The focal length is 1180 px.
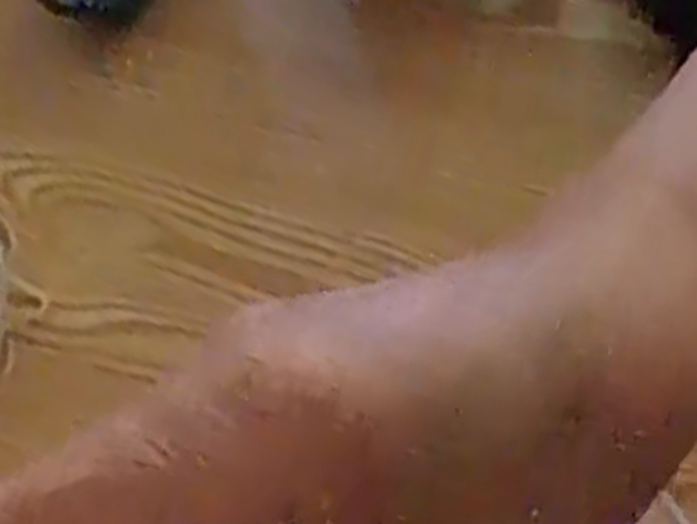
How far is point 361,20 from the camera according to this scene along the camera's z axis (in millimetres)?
543

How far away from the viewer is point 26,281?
1.614ft

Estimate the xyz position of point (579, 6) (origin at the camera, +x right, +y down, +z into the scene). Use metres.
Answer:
(0.102, -0.113, 0.513)

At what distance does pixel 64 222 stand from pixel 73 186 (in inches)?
0.70

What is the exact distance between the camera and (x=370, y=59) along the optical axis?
1.741 ft

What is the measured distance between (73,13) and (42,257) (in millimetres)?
125

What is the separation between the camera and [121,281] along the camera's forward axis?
48.8 cm

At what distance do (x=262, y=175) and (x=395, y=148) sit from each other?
0.188 feet

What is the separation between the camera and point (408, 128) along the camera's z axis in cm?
51.1

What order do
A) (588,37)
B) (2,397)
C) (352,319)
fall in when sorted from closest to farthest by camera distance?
(352,319), (2,397), (588,37)

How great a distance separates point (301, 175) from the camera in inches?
19.52

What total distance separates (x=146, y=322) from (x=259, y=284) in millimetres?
46

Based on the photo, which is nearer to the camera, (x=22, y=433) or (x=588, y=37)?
(x=22, y=433)

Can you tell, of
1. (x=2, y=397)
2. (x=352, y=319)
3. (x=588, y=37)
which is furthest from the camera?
(x=588, y=37)

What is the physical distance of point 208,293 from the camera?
1.561ft

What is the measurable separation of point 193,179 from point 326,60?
82 millimetres

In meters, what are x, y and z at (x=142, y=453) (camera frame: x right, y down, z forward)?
(-0.030, 0.028, 0.178)

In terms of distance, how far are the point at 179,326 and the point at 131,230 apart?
0.05 meters

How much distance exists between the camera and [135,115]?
52.9cm

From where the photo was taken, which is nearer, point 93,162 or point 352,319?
point 352,319

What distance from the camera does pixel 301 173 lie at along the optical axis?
498 millimetres

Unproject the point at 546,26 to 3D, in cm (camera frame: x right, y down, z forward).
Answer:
(8.8, -10.4, 51.4)

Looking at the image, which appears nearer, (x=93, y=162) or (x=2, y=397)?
(x=2, y=397)
